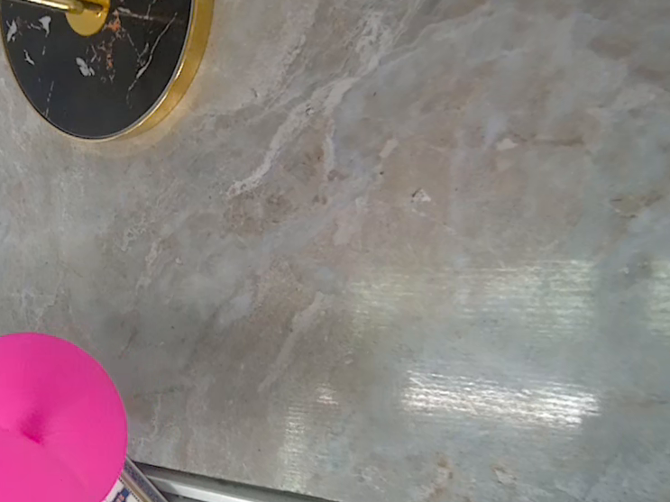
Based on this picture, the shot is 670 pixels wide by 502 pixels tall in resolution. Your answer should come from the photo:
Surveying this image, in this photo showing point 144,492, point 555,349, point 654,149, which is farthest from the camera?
point 144,492

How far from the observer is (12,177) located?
0.436 m

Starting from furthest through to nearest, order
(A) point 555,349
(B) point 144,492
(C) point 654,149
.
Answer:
(B) point 144,492, (A) point 555,349, (C) point 654,149

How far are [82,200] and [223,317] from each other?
13.4 centimetres

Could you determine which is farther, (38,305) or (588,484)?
(38,305)

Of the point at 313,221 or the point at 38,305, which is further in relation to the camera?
the point at 38,305

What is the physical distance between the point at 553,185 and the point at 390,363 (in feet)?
0.383

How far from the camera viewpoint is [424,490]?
0.388m

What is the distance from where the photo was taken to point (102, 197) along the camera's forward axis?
41.7 cm

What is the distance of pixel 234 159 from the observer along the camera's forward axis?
1.269 feet

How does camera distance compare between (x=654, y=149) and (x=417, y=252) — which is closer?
(x=654, y=149)

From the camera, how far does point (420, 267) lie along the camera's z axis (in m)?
0.368

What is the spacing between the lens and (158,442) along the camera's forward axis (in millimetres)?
437

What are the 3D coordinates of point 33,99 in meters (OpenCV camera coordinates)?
(-0.205, -0.100, 0.395)

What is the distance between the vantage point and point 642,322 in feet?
1.138

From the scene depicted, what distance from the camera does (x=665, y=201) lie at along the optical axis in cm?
33.8

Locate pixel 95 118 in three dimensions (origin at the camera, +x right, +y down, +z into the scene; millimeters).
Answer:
(-155, -83, 385)

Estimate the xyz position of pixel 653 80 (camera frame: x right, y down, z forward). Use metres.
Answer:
(0.127, -0.064, 0.333)

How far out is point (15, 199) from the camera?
0.439 meters

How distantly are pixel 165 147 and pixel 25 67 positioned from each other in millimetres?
112

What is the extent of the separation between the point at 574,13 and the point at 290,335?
20.1 centimetres

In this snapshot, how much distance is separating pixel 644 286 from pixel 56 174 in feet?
1.169

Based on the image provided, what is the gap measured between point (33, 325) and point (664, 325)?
1.328ft
